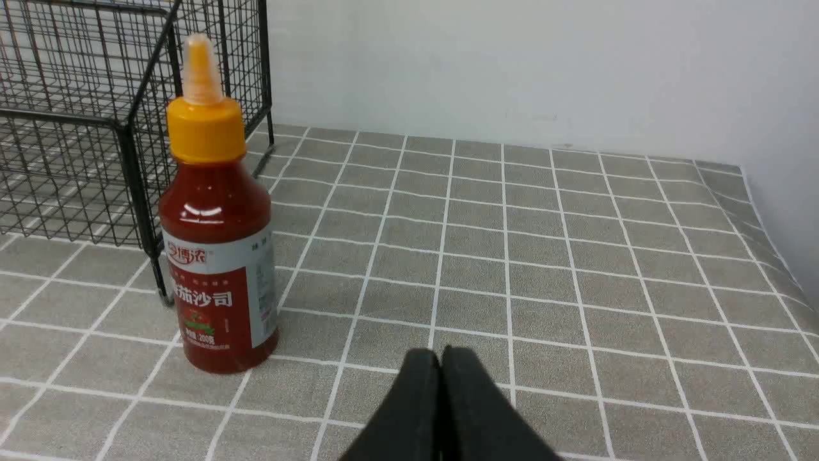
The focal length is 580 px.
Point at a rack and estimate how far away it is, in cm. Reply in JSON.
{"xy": [92, 63], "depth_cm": 56.4}
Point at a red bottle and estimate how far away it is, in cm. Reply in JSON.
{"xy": [214, 202], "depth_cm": 25.8}
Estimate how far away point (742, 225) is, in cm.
49.4
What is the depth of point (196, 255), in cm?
26.4
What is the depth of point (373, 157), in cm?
53.5
